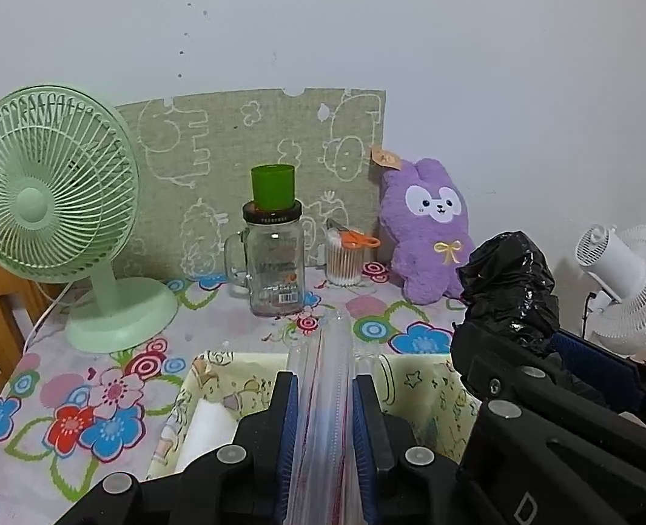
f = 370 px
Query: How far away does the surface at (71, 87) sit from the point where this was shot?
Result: around 0.251 m
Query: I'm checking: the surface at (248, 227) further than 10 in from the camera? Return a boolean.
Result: true
